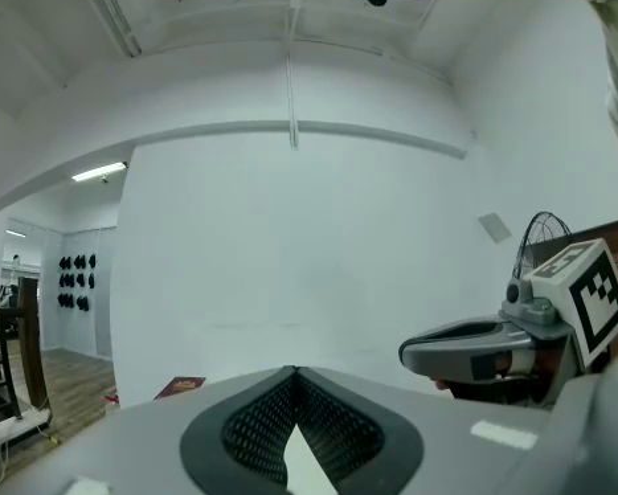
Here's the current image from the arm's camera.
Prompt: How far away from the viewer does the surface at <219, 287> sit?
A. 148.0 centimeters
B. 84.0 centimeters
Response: B

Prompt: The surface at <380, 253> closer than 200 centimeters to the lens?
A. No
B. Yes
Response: B

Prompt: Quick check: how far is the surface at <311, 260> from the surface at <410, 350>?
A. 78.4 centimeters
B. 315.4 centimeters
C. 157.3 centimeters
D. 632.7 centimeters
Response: A

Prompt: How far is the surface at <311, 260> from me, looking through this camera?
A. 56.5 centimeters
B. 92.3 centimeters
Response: B

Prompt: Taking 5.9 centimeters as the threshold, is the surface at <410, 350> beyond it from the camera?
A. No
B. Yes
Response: B

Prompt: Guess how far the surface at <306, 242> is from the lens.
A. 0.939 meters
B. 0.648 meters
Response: A

